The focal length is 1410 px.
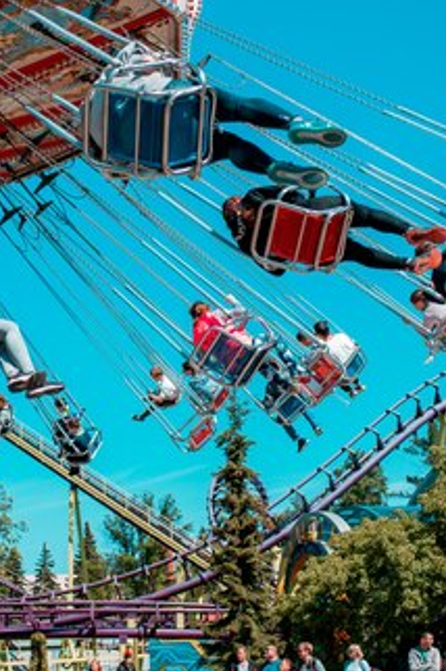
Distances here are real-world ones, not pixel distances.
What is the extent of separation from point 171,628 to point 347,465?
9.05m

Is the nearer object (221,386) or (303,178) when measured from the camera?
(303,178)

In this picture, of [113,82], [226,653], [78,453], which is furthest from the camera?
[226,653]

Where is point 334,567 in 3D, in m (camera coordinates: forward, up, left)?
(27.42, -4.47, -2.14)

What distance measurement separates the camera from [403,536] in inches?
1068

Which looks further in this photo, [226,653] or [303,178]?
[226,653]

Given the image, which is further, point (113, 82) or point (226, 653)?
point (226, 653)

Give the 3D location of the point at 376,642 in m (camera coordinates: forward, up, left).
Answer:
(26.57, -5.71, -2.84)

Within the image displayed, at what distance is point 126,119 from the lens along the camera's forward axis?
28.9 ft

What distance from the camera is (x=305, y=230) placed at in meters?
9.37

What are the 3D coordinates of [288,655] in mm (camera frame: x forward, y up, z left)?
(28036, -6277, -1284)

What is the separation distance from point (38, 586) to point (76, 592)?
26.8 feet

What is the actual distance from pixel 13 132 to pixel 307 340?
142 inches

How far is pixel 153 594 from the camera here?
31798 mm

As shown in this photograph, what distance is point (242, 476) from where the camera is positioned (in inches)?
1091

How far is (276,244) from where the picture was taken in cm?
943

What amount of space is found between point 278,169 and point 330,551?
21.2 metres

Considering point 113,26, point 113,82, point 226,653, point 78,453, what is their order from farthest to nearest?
1. point 226,653
2. point 78,453
3. point 113,26
4. point 113,82

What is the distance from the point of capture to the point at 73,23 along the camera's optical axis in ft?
41.1

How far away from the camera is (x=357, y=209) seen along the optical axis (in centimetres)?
968

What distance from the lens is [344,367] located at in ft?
44.3

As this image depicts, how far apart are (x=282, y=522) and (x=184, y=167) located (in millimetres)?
26069

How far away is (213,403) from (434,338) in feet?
10.1
